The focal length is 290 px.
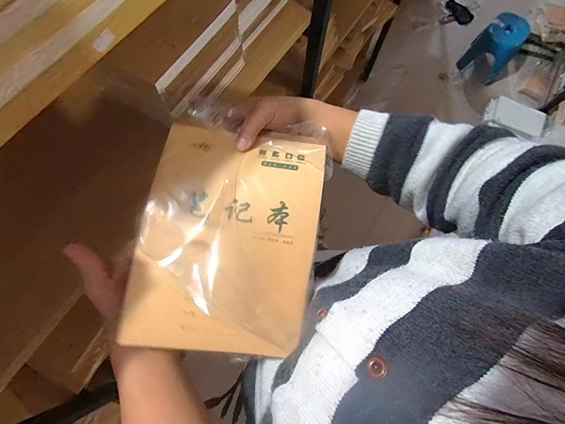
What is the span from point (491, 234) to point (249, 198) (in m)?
0.24

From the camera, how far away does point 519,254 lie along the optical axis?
202 mm

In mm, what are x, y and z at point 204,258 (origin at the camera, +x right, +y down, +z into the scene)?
(-81, 48, 302)

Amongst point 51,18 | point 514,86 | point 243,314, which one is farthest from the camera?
point 514,86

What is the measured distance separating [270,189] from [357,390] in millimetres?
202

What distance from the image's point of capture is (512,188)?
0.842 feet

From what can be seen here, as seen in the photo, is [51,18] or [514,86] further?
[514,86]

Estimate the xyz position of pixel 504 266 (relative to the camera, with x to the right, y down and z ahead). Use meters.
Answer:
(0.158, 0.038, 0.208)

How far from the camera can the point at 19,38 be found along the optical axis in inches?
8.44

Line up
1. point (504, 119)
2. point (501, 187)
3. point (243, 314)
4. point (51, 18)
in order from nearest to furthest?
point (51, 18) < point (501, 187) < point (243, 314) < point (504, 119)

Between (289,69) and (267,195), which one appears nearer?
(267,195)

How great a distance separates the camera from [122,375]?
0.30 metres

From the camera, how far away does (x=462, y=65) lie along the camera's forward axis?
1.63 meters

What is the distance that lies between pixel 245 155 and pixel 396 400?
262 mm

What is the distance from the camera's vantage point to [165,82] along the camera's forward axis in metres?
0.39

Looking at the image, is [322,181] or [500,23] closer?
[322,181]

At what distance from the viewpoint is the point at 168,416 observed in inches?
11.60

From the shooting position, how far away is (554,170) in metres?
0.24

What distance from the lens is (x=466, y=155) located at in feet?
1.04

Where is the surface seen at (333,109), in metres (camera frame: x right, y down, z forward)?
(0.064, -0.129, 0.369)

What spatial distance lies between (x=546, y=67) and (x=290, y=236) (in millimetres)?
2081

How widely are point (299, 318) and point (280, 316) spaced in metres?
0.02

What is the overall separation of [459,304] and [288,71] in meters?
0.73
